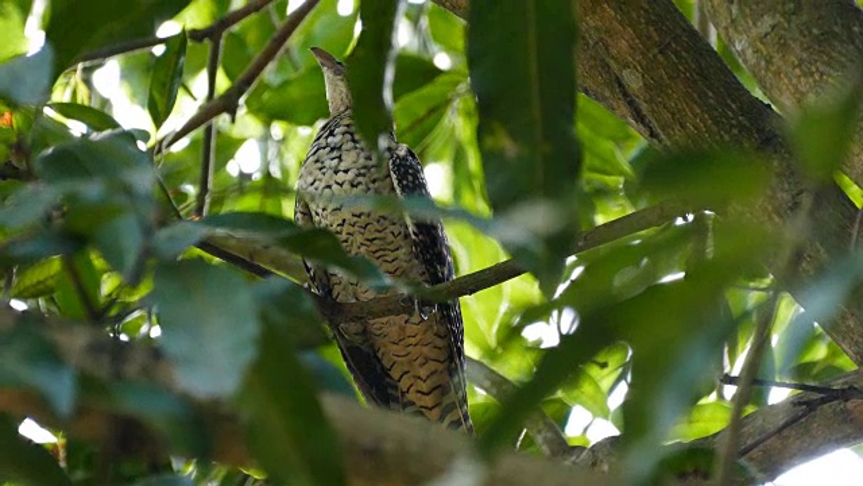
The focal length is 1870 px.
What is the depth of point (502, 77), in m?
1.307
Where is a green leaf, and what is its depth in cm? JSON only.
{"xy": [298, 242], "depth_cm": 131.2}
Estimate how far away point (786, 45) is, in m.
1.714
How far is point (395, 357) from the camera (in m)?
2.401
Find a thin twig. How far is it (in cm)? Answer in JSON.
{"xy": [491, 273], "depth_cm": 170.1}
